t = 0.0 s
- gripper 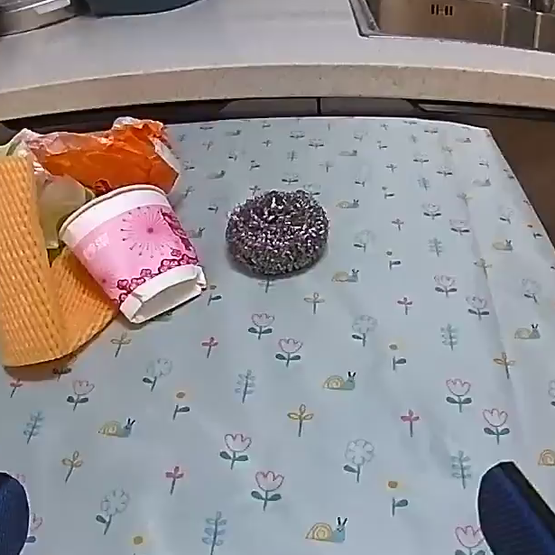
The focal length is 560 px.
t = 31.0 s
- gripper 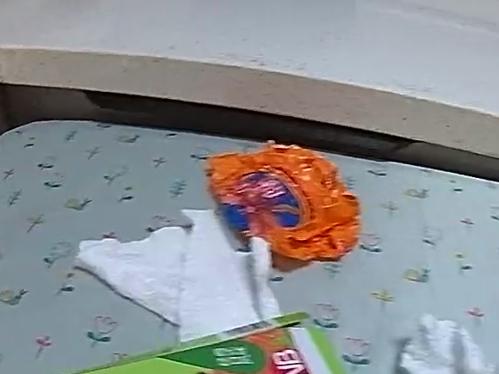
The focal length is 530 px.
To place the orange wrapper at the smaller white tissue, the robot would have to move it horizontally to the left in the image.
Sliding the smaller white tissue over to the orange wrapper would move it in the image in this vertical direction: up.
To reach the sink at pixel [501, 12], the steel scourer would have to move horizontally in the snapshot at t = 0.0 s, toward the right.
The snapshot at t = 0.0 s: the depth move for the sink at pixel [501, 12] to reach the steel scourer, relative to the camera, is closer
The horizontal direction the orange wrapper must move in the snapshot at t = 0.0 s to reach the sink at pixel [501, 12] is right.
